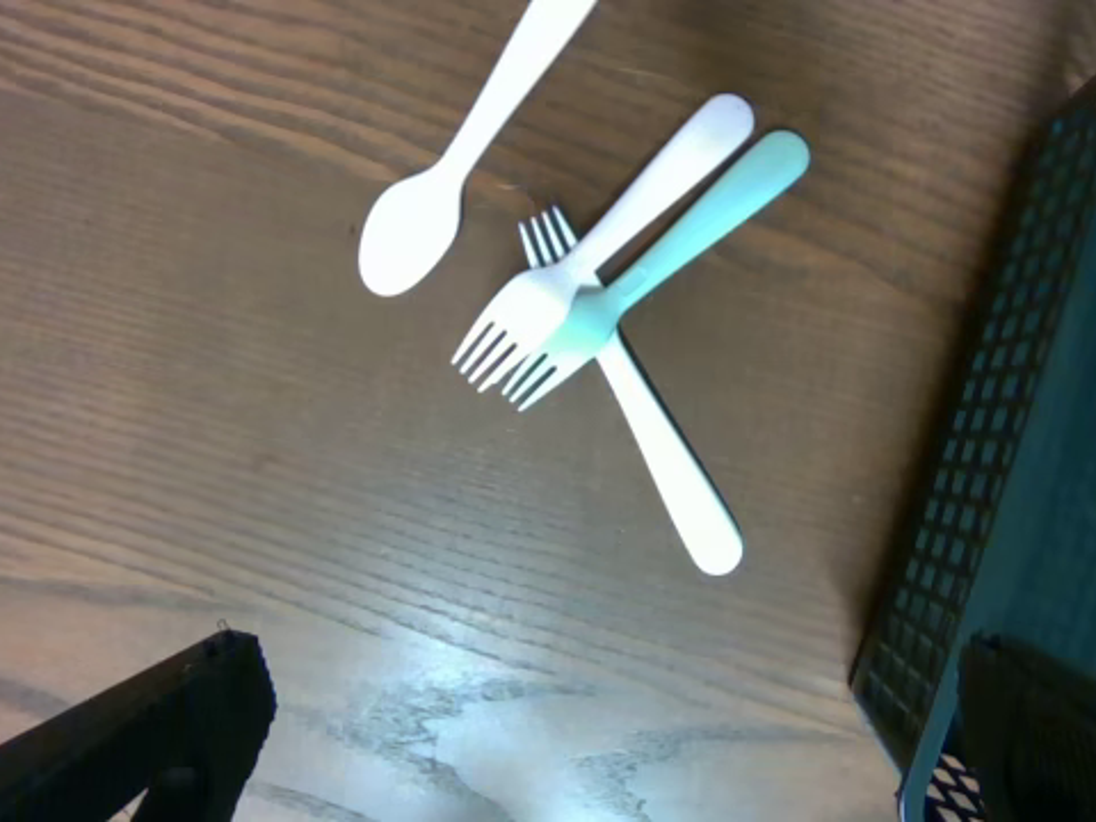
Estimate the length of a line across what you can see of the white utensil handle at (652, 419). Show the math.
Actual size ≈ 10.7 cm
Endpoints: (612, 338), (728, 571)
Apparent size = sqrt((728 - 612)^2 + (571 - 338)^2) = 260 px
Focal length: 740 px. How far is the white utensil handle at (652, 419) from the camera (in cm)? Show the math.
Depth = focal length * actual size / apparent size = 740 * 10.7 / 260 = 30.5 cm
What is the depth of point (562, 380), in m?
0.30
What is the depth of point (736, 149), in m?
0.30
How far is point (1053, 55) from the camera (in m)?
0.31
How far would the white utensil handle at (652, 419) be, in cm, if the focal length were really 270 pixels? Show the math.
Depth = focal length * actual size / apparent size = 270 * 10.7 / 260 = 11.1 cm
